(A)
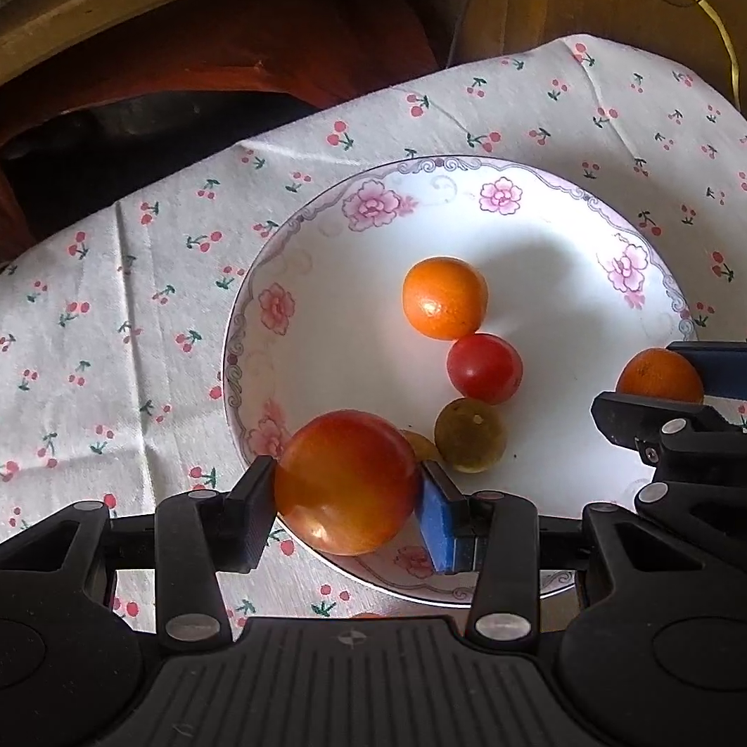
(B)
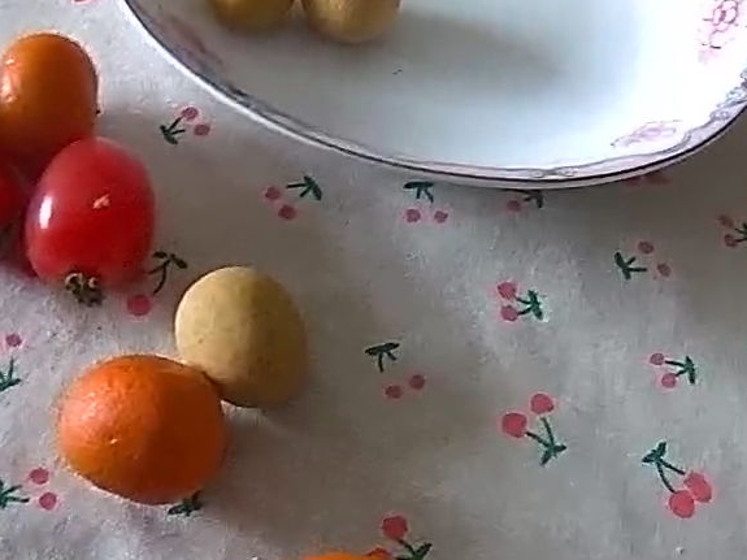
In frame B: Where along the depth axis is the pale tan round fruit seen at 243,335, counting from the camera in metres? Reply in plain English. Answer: I'd estimate 0.193 meters.
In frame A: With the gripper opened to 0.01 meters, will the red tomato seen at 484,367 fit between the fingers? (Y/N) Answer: N
